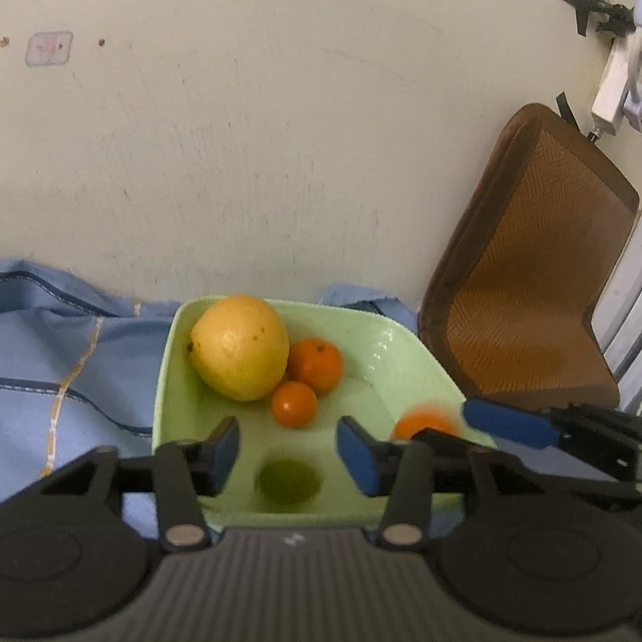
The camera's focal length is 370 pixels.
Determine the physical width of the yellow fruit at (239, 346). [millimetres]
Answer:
about 61mm
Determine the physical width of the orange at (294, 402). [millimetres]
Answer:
about 30mm
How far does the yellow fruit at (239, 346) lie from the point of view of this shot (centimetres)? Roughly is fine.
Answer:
about 20cm
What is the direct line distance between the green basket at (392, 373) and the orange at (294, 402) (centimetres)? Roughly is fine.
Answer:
about 9cm
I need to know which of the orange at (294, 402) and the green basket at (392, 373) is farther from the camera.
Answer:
the green basket
